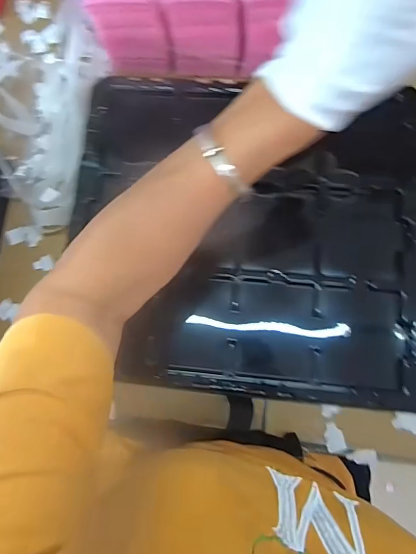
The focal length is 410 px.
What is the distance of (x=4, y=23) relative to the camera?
51.6 centimetres

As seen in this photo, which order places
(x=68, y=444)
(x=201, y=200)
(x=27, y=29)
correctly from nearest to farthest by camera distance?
(x=68, y=444) < (x=201, y=200) < (x=27, y=29)

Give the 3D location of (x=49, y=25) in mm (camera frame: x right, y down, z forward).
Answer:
(-206, -328, 510)

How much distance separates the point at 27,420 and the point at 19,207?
0.35 metres

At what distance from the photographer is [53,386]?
0.721ft

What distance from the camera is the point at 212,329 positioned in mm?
416

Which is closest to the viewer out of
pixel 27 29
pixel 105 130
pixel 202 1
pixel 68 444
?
pixel 68 444

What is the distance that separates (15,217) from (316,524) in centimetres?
43.3

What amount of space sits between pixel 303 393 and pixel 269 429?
0.07 m

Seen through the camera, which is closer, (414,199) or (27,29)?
(414,199)

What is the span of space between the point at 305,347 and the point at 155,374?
5.92 inches

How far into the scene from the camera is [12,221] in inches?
18.94

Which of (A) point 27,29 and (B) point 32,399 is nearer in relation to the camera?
(B) point 32,399

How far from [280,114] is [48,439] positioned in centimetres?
21.8

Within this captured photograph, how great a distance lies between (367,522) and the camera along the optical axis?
287 millimetres

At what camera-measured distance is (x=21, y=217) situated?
1.590 feet

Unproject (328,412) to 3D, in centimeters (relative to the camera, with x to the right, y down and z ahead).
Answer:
(12.3, 13.7, 43.0)

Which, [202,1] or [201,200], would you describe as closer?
[201,200]

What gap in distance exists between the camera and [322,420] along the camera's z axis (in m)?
0.43

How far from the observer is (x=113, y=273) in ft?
0.88

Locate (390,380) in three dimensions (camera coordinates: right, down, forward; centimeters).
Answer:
(17.2, 9.6, 39.8)

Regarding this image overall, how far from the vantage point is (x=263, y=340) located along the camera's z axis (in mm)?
415

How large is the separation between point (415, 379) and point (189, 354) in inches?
8.37
